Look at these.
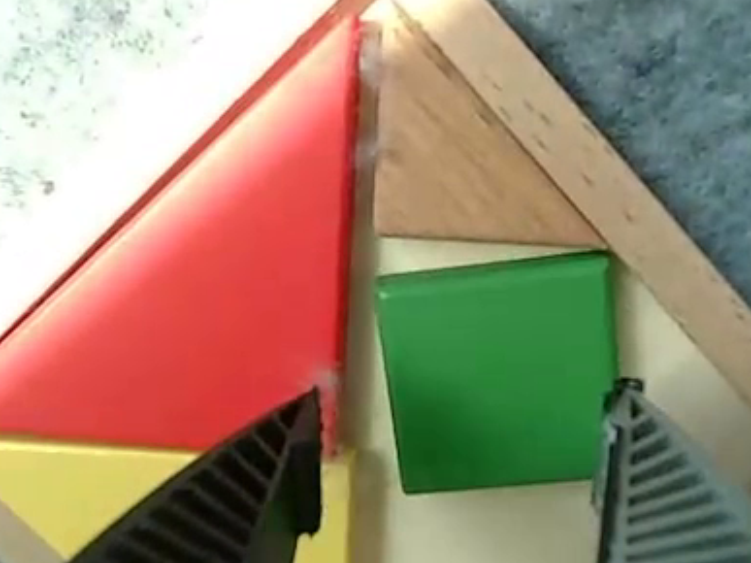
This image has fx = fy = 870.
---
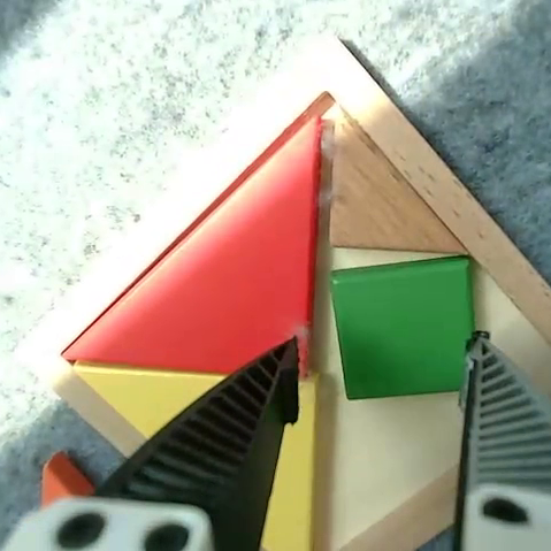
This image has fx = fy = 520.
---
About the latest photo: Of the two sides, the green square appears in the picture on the right.
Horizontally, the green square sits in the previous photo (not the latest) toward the right.
